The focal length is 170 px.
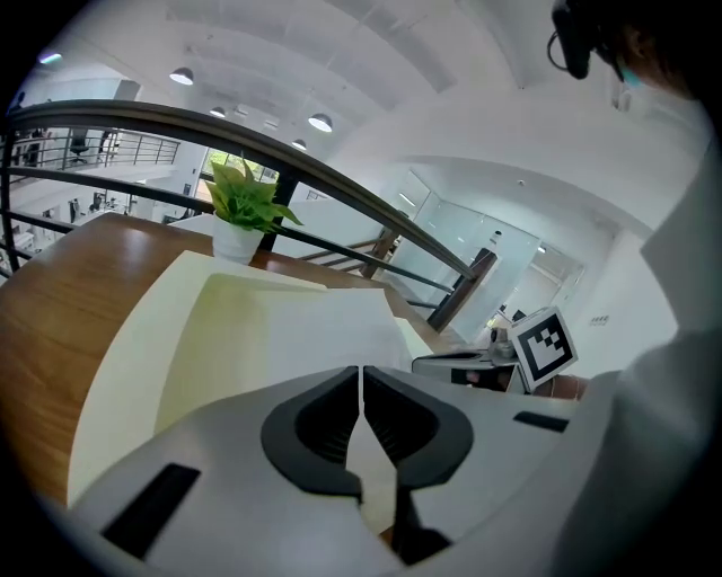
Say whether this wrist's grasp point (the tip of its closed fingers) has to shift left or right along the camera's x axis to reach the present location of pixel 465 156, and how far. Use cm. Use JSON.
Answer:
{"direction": "right", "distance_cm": 129.5}

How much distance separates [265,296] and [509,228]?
159.19 inches

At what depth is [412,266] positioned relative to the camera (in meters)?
3.866

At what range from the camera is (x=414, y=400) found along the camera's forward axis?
6.3 centimetres

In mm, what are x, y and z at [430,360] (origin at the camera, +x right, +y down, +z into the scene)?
(92, 97, 205)

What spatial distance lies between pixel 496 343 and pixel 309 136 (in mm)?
6231

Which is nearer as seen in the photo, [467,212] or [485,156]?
[485,156]

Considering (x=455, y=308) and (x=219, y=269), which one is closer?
(x=219, y=269)

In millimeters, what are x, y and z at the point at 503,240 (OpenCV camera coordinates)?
(2779, -886, 2679)

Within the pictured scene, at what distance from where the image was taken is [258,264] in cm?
36.7

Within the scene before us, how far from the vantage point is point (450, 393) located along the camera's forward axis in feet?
0.209

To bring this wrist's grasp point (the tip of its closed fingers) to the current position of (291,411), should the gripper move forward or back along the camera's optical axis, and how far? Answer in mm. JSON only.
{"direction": "back", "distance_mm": 54}

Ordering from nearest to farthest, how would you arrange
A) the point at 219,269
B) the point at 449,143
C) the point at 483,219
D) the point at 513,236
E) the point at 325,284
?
1. the point at 219,269
2. the point at 325,284
3. the point at 449,143
4. the point at 513,236
5. the point at 483,219

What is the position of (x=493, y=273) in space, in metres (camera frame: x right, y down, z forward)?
(2.525, -0.245, 2.751)

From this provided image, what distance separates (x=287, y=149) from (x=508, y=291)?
359.2 centimetres

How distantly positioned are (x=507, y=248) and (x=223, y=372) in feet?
12.851

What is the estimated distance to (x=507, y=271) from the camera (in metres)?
2.563

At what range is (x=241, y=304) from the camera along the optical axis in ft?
0.752

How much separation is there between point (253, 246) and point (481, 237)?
3.960 metres

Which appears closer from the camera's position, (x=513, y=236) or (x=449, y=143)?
(x=449, y=143)

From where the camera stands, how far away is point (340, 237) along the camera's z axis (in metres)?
2.201

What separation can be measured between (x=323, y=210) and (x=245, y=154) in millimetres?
1697

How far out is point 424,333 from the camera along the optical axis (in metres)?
0.494

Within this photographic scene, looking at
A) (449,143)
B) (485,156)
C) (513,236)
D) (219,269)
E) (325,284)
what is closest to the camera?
(219,269)

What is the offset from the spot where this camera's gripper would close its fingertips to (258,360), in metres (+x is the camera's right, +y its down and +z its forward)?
(-0.133, 0.038, 0.072)

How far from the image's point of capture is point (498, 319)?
4854mm

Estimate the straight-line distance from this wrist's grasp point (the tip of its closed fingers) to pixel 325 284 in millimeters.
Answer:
359
